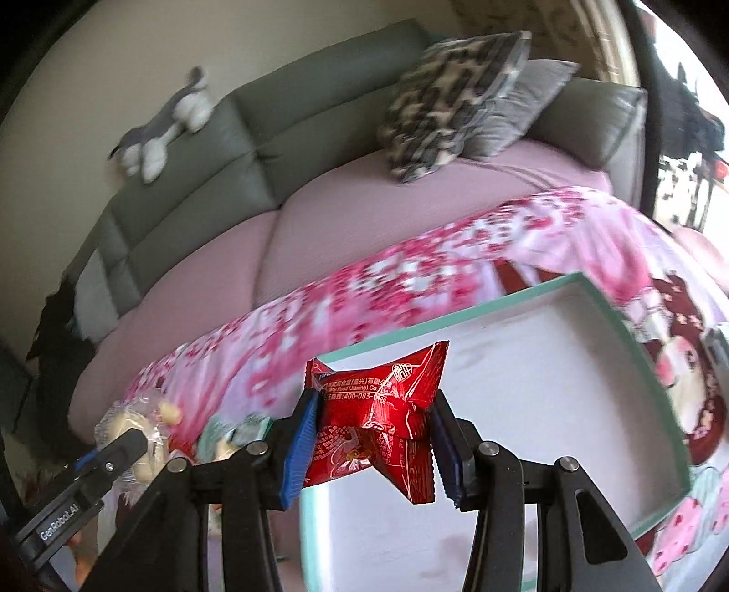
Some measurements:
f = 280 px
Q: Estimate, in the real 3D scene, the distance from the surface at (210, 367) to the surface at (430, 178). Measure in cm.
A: 50.3 centimeters
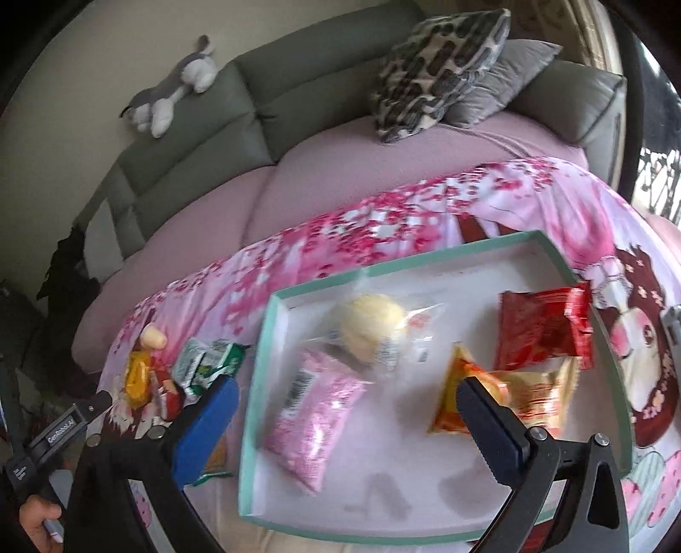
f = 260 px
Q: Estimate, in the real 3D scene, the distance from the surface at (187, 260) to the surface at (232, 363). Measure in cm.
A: 41.6 centimeters
